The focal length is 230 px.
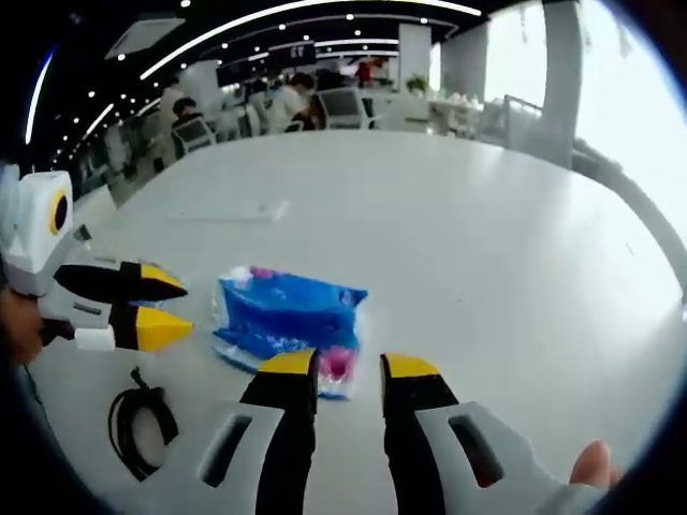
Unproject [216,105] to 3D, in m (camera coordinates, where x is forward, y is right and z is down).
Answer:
(3.449, -2.763, -3.097)

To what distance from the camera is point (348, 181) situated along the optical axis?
0.416 metres

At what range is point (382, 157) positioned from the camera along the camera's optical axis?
0.521 metres

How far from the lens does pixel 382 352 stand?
0.589 ft

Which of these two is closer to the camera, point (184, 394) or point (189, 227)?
point (184, 394)

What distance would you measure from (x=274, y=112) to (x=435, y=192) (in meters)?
2.092

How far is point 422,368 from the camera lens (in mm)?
83

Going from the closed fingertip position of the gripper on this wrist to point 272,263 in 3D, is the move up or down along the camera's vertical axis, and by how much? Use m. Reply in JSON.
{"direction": "up", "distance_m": 0.043}

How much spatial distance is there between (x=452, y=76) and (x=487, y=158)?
530.1 cm

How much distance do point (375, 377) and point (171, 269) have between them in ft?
1.012

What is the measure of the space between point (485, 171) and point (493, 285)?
1.295 feet

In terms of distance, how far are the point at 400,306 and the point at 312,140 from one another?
652mm

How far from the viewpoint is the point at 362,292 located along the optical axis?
210mm

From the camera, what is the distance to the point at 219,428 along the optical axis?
41 mm

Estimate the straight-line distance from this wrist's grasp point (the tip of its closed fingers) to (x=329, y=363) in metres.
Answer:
0.058

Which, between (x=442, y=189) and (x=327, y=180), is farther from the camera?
(x=327, y=180)

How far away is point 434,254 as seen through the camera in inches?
10.34

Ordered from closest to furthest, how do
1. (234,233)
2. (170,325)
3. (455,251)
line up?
(170,325), (455,251), (234,233)

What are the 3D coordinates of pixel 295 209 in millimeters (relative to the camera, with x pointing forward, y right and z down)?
(351, -83, -69)

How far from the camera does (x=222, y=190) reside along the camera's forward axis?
17.28 inches

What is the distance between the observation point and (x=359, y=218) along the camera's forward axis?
32.6 centimetres

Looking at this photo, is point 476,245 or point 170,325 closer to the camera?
point 170,325

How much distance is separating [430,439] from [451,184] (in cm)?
45.0

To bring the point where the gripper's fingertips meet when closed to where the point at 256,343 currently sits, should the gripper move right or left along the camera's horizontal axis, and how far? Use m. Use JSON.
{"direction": "left", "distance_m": 0.090}

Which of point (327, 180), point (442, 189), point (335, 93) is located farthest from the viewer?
point (335, 93)

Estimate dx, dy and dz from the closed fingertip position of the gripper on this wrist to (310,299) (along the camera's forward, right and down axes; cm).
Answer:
(6.3, -4.3, -1.5)

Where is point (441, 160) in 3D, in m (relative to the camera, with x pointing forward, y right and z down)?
(0.512, 0.239, -0.236)
